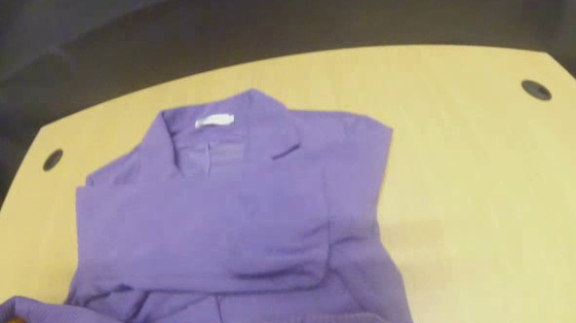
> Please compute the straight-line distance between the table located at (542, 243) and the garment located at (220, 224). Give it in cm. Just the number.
33.6
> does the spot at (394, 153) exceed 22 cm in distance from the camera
Yes
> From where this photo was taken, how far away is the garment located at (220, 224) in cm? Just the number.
28.6
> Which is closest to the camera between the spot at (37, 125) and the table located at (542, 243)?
table located at (542, 243)
